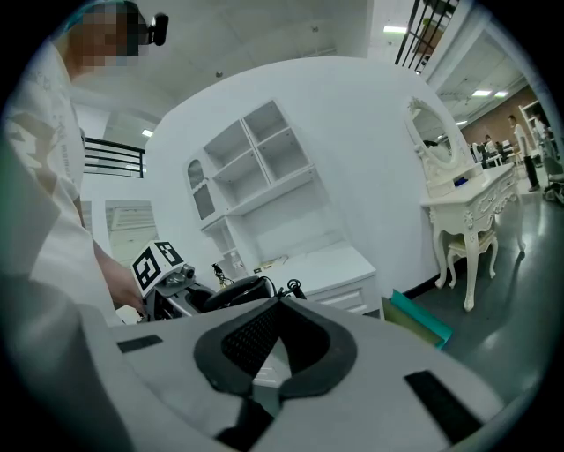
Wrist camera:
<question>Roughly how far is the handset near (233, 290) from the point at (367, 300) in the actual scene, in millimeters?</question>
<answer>approximately 442 millimeters</answer>
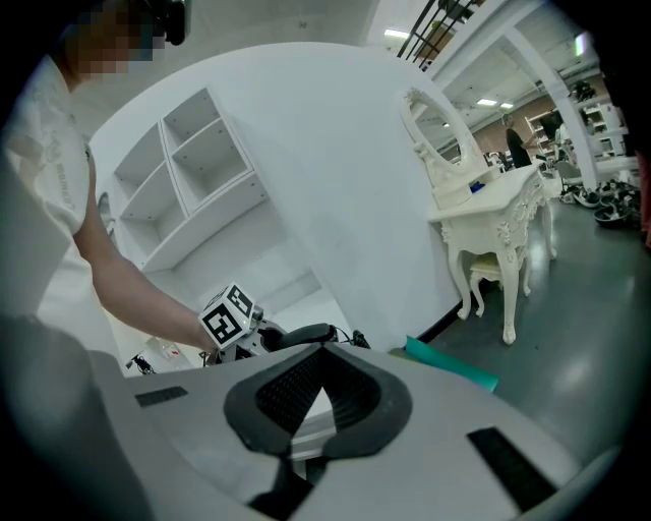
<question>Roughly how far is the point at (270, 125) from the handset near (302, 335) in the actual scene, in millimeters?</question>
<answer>approximately 905 millimeters</answer>
